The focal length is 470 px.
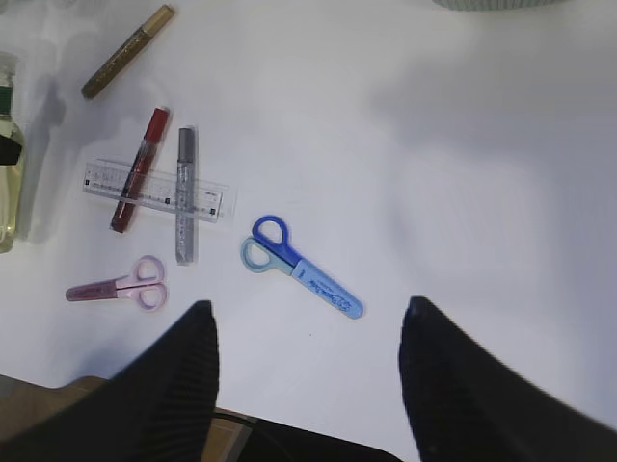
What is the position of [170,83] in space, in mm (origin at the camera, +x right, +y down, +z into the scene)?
(-139, -128, 470)

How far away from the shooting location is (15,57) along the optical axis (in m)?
0.544

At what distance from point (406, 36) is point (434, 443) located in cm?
35.1

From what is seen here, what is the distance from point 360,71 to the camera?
1.310 ft

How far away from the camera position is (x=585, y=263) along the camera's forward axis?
0.336 m

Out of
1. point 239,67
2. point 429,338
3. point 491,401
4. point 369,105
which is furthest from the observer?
point 239,67

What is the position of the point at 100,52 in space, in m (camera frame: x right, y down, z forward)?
(-0.221, -0.169, 0.502)

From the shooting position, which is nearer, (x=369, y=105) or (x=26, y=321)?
(x=369, y=105)

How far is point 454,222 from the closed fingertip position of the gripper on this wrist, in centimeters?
27.3

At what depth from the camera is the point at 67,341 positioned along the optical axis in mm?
510

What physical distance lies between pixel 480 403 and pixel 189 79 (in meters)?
0.443

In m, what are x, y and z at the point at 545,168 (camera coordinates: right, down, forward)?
(0.171, -0.032, 0.347)

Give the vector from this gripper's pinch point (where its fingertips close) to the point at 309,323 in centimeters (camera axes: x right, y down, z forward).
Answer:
(0.1, 7.1, 28.9)

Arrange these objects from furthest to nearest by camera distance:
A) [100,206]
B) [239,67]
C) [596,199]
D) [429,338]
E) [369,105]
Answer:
[100,206] → [239,67] → [369,105] → [596,199] → [429,338]

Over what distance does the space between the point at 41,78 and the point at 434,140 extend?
0.436 m

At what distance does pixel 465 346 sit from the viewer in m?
0.093

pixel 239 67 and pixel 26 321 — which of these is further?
pixel 26 321

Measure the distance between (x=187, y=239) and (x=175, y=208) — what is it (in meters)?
0.032

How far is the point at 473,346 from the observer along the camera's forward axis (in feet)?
0.307

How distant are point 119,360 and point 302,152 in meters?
0.285

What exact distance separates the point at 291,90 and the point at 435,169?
14.5 centimetres

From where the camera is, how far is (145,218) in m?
0.476

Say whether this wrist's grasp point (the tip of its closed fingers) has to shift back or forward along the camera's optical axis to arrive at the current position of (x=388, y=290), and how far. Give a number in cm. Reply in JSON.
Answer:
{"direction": "forward", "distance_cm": 26.5}

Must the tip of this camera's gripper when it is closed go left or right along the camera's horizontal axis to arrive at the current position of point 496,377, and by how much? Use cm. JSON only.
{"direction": "right", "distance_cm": 3.3}

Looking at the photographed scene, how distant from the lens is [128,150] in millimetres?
486

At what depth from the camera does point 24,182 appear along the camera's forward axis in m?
0.535

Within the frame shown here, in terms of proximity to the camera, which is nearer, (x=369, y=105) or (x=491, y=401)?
(x=491, y=401)
